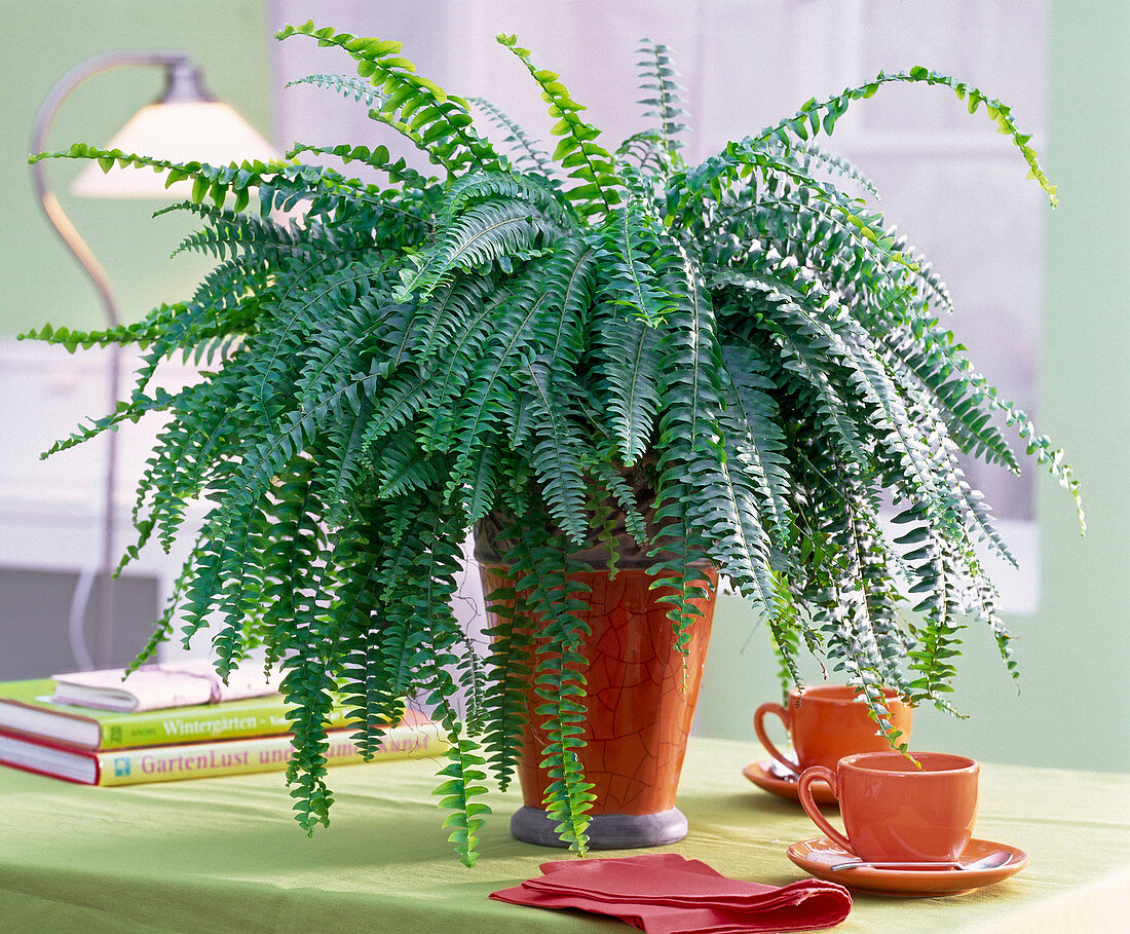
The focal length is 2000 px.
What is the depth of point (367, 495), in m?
1.262
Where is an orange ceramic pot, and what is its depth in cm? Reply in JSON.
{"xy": [623, 712], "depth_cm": 131.7}
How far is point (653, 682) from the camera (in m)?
1.319
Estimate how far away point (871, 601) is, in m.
1.296
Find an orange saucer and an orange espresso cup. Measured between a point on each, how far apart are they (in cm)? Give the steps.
Orange saucer: pixel (905, 878), depth ≈ 117.9 cm
Orange espresso cup: pixel (899, 806), depth ≈ 120.1 cm
Offset in the image plane ≈ 3.9 cm
Depth offset = 120.1 − 117.9 = 2.2 cm
Straight-line distance = √(offset in the image plane² + depth offset²) = √(3.9² + 2.2²) = 4.5 cm
